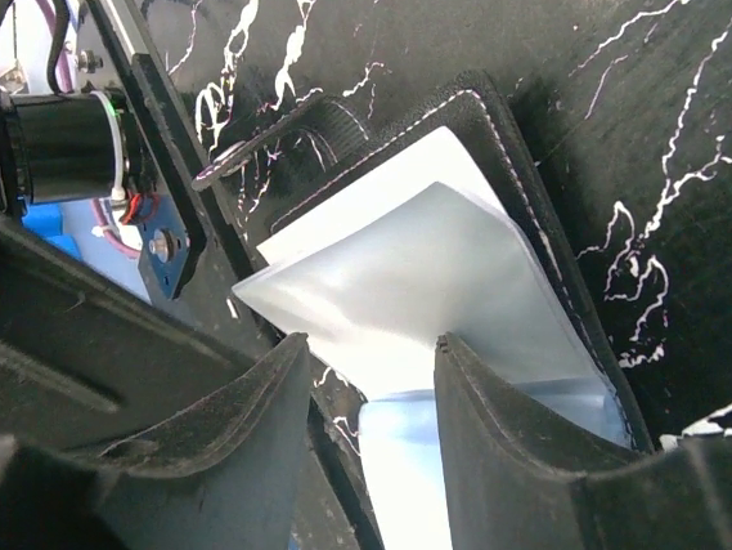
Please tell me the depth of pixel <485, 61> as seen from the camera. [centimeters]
13.3 cm or so.
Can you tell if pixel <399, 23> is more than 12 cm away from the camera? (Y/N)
Y
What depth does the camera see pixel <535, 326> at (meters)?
About 0.132 m.
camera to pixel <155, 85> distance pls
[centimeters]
Maybe 30.8 cm.
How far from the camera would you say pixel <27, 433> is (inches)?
It's 4.9 in away.
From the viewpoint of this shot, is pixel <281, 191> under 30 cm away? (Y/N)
Y
